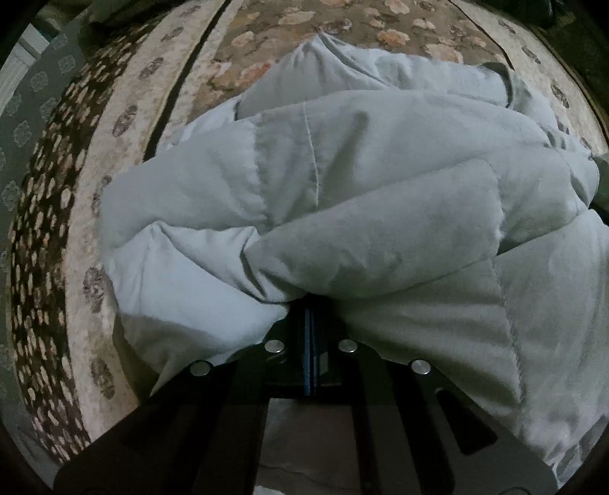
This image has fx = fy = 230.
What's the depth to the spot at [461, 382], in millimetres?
61 millimetres.
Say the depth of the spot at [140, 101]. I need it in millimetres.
203 millimetres.
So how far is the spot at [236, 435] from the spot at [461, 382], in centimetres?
7.7 centimetres.
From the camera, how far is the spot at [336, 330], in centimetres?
8.4 centimetres.
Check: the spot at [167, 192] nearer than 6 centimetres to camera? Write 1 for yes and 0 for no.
0
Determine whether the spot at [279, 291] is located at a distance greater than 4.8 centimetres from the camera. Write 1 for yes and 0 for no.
1
